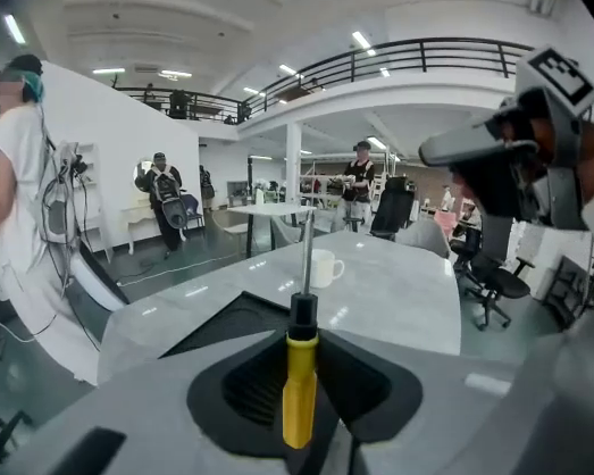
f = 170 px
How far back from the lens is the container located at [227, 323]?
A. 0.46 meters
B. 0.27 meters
B
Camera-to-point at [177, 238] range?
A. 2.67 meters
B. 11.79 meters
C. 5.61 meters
A
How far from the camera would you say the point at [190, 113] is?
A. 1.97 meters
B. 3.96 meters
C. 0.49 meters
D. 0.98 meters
B
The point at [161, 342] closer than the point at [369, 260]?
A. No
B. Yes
B
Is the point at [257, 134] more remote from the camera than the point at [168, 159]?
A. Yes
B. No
A
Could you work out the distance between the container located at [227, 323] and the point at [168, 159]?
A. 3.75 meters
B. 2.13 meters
A
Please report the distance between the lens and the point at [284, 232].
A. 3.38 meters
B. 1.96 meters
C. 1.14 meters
C
